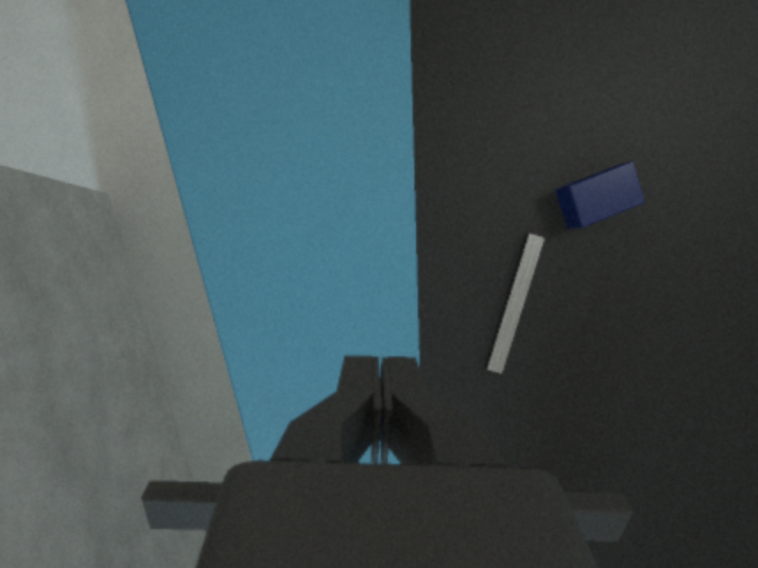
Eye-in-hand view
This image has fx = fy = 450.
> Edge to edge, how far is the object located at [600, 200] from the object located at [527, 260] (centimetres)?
2 centimetres
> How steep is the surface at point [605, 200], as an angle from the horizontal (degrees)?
0°
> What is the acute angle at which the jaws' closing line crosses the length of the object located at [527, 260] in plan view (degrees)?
76°
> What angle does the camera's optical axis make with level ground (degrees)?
80°
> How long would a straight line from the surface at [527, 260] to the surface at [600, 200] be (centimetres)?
6 centimetres
